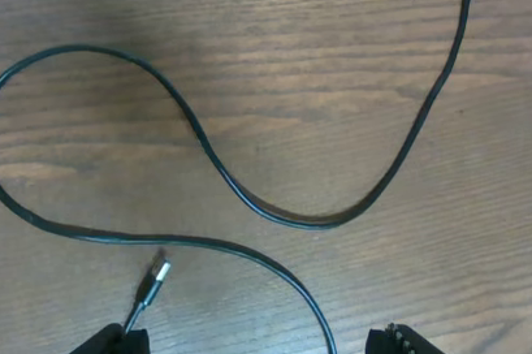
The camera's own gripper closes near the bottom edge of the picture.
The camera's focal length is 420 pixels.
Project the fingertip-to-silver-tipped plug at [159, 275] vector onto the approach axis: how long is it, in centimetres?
Still 15.4 centimetres.
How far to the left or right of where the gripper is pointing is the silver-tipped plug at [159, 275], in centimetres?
It's 6.5 centimetres left.
